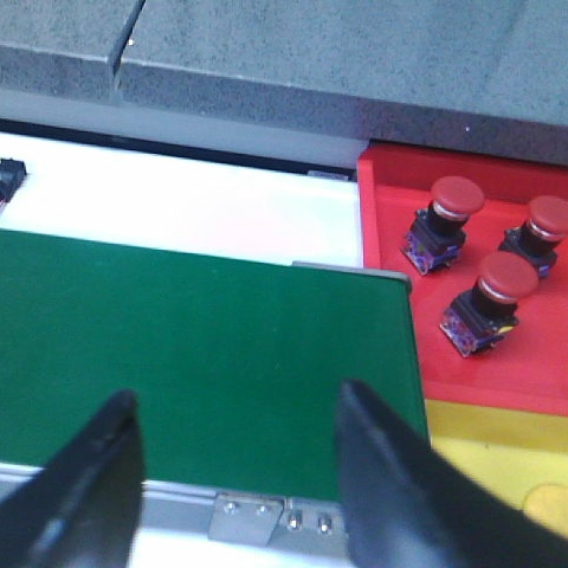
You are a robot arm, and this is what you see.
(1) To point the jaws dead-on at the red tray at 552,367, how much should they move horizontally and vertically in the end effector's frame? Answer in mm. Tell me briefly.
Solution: The gripper should go 225 mm right and 143 mm down.
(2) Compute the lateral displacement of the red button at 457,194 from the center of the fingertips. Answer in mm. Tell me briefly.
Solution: I'd say 157 mm right.
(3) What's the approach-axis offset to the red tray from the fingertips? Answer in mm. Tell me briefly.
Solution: Roughly 276 mm ahead of the tips.
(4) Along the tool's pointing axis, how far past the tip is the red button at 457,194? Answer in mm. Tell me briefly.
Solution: The red button at 457,194: 318 mm.
